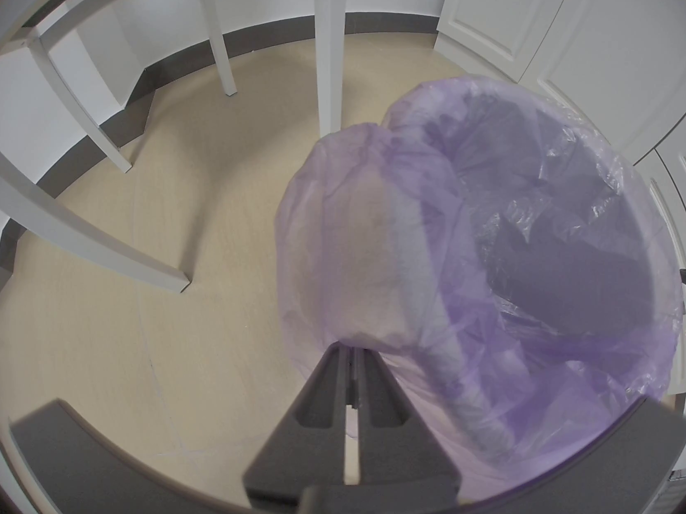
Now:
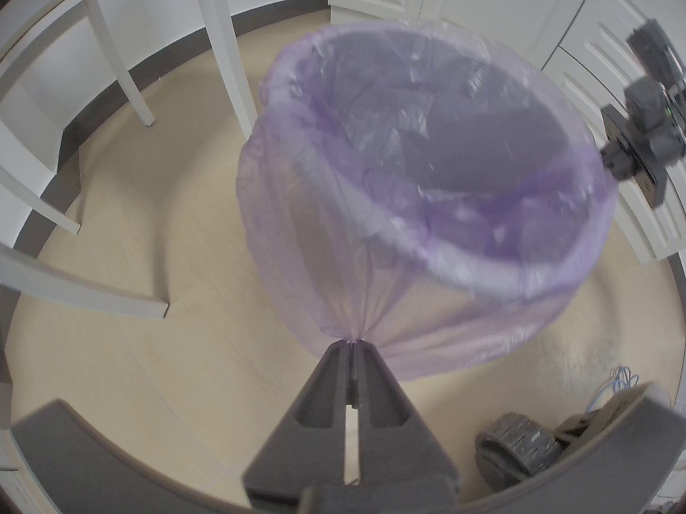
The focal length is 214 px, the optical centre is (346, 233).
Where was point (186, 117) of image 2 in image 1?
[268, 100]
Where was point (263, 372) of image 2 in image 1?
[257, 385]
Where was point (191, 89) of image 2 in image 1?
[280, 72]
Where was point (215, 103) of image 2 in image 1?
[300, 96]
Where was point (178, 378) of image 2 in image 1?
[173, 354]
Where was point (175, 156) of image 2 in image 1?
[245, 136]
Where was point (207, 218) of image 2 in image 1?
[256, 212]
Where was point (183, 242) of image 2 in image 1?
[225, 227]
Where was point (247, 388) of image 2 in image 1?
[236, 392]
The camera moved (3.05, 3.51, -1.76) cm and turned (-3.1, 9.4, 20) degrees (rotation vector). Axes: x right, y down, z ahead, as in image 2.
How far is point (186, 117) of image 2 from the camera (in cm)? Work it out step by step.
Same point in image 1: (268, 100)
Lens distortion: too large to triangulate
Depth ≈ 40.7 cm
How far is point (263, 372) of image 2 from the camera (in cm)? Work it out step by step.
Same point in image 1: (257, 385)
Lens distortion: too large to triangulate
Depth ≈ 24.3 cm
